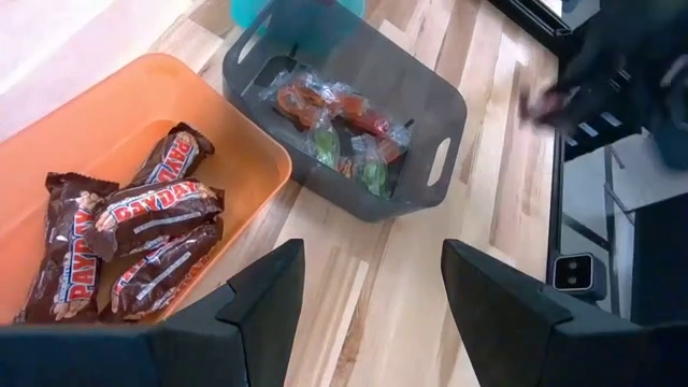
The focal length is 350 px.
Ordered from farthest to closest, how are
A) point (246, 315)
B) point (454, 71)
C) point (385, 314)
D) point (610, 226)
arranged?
point (610, 226) > point (454, 71) > point (385, 314) > point (246, 315)

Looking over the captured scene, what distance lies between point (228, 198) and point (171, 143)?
6.2cm

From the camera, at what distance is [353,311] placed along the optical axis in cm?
30.8

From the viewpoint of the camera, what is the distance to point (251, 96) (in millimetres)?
326

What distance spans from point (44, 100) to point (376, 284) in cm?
30.4

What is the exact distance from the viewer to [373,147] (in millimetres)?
350

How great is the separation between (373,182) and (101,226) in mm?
220

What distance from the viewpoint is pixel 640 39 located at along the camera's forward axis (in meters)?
0.224

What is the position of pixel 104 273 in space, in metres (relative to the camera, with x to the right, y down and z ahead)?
(-0.162, 0.052, 0.232)

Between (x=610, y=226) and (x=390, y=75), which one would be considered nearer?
(x=390, y=75)

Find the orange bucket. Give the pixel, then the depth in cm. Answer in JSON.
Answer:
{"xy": [253, 161], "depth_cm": 29.7}

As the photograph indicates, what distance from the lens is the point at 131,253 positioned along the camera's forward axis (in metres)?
0.223

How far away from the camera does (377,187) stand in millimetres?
342

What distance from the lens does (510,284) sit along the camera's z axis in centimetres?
7.4

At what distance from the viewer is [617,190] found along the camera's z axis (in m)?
2.330

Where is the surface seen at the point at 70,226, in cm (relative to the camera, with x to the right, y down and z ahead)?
(-17.2, 1.9, 21.5)

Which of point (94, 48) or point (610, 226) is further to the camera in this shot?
point (610, 226)

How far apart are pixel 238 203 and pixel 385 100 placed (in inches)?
7.32
